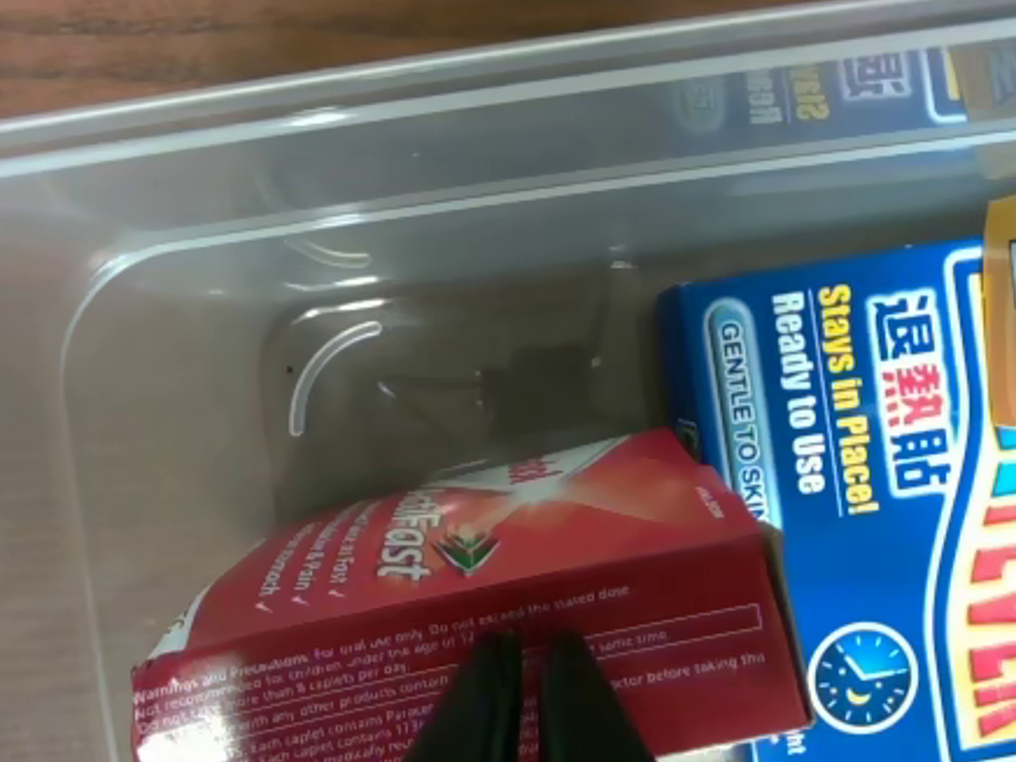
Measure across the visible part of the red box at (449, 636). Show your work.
Physical span ≈ 7.8 cm
Endpoints: (134, 701), (773, 570)
Span in pixels = √((773 - 134)² + (701 - 570)²) = 652 px
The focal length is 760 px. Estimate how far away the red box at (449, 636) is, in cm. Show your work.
Distance = focal length × physical span / span in pixels = 760 × 7.8 / 652 = 9.1 cm
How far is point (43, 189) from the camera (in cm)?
7.4
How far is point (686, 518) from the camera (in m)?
0.099
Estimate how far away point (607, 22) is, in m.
0.164
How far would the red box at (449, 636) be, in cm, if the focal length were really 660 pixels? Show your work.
Distance = focal length × physical span / span in pixels = 660 × 7.8 / 652 = 7.9 cm
